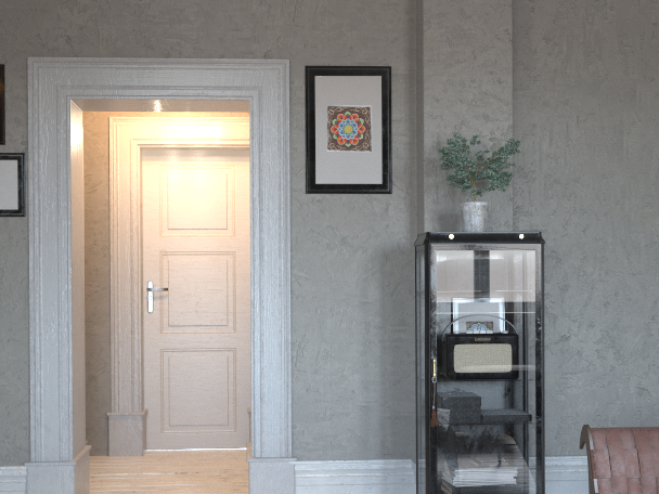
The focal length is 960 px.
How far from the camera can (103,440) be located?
6.72 meters

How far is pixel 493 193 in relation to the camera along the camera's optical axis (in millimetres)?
4969

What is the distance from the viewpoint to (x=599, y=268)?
5209 mm

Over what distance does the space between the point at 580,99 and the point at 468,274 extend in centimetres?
136

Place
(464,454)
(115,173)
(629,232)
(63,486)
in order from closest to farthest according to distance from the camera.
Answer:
(464,454), (63,486), (629,232), (115,173)

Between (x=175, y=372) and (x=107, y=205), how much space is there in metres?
1.30

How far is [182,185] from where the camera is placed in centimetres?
699

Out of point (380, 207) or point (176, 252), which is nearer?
point (380, 207)

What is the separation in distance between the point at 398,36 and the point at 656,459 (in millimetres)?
2684

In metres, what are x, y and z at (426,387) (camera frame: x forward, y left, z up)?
(4.50, -0.46, -0.66)

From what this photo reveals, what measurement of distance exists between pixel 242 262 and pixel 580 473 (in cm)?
295

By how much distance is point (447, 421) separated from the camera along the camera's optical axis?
14.7 ft

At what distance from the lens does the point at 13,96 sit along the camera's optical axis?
16.3 ft

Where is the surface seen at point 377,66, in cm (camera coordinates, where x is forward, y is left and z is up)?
(513, -25, 95)

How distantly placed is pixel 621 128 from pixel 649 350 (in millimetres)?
1211

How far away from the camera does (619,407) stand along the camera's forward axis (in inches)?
204

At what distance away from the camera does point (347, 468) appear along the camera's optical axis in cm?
501

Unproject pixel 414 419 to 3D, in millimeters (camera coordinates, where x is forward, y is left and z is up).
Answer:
(5096, -453, -922)

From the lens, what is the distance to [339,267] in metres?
5.09

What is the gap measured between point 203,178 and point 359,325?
239cm

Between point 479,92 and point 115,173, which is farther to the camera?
point 115,173

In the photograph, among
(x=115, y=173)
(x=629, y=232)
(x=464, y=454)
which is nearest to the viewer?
(x=464, y=454)

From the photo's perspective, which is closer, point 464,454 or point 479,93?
point 464,454
